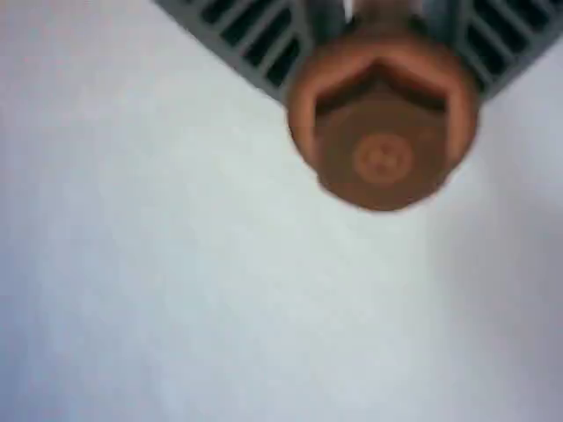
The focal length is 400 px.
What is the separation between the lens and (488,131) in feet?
0.501

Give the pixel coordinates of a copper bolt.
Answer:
[380,132]
